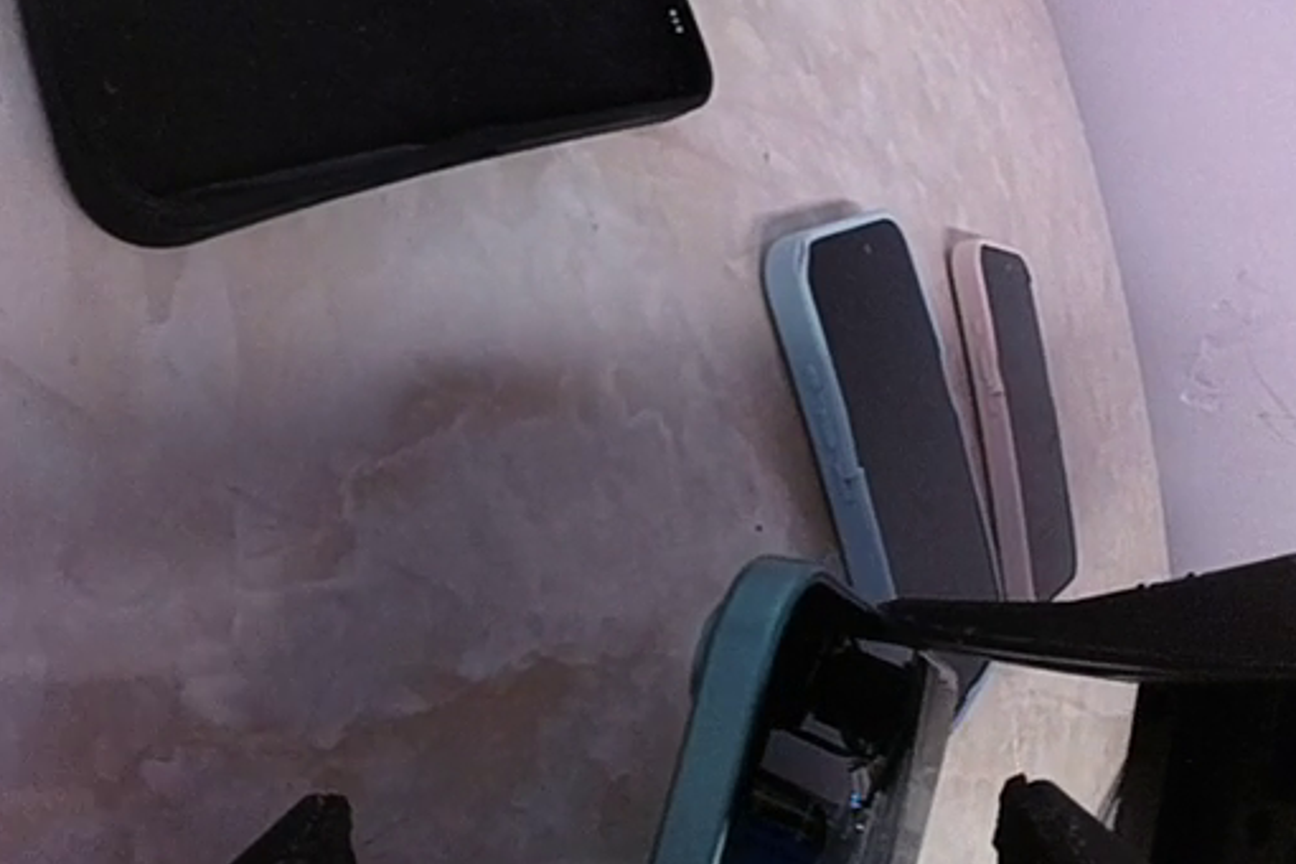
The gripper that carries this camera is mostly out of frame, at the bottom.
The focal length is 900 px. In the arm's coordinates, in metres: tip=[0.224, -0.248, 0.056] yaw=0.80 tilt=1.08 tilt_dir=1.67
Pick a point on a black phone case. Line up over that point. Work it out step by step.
Black phone case: pixel (412, 1)
Going straight down, the gripper lands at: (673, 841)
Gap right in the picture ~ -0.017 m
Gap up in the picture ~ 0.131 m
Picture right, in the arm's axes = (cos(yaw), sin(yaw)) = (cos(0.80), sin(0.80)) = (0.697, 0.717)
Picture up, in the arm's axes = (-sin(yaw), cos(yaw)) = (-0.717, 0.697)
Move = gap right * picture right + gap up * picture up = -0.017 * (0.697, 0.717) + 0.131 * (-0.717, 0.697) = (-0.106, 0.079) m
Goal = tip + move = (0.224, -0.248) + (-0.106, 0.079) = (0.118, -0.169) m
Length of the move = sqrt((-0.106)**2 + 0.079**2) = 0.132 m
Lined up already (within 0.02 m)? 0.132 >= 0.02, so no
